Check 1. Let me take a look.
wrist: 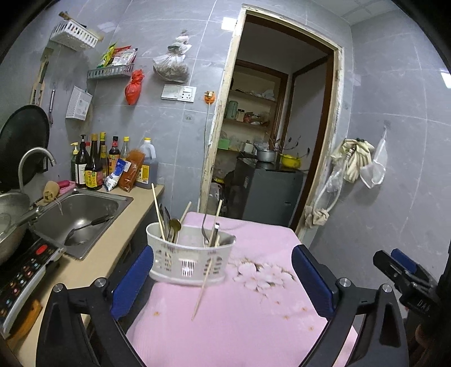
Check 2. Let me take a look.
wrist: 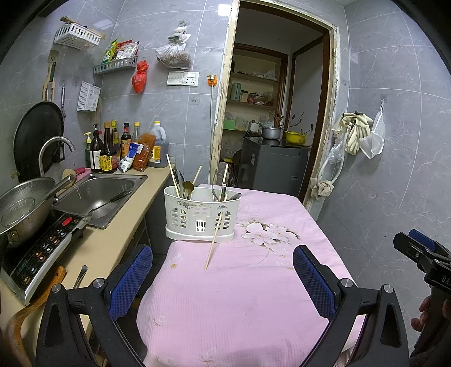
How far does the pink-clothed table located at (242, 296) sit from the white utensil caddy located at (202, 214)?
204 mm
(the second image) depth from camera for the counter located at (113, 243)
364 mm
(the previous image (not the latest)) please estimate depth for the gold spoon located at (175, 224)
353 mm
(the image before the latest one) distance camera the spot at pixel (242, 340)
243 mm
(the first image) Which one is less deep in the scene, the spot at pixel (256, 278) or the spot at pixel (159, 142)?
The spot at pixel (256, 278)
